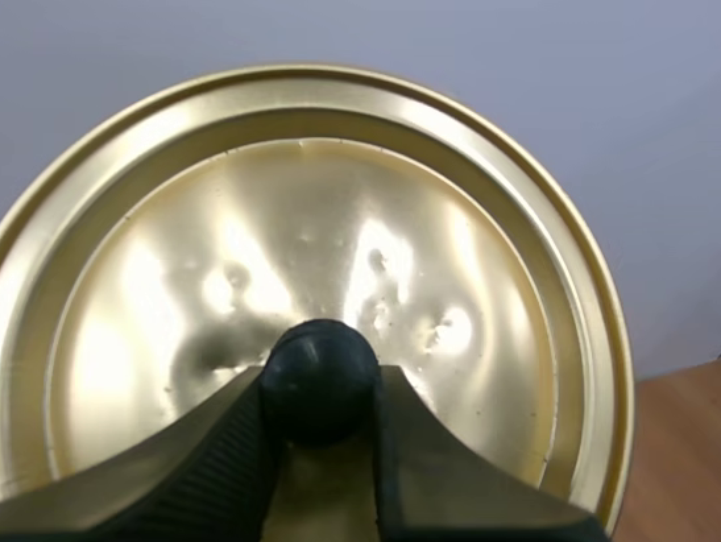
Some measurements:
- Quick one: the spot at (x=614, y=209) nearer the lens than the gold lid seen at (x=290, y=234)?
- no
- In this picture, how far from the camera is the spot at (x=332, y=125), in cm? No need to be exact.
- 14 cm
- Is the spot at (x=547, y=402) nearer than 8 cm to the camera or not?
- no
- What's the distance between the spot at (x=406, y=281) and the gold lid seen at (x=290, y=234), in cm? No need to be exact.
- 3 cm
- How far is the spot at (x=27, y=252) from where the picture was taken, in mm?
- 125 mm
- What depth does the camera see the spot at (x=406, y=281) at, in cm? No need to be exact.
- 14 cm
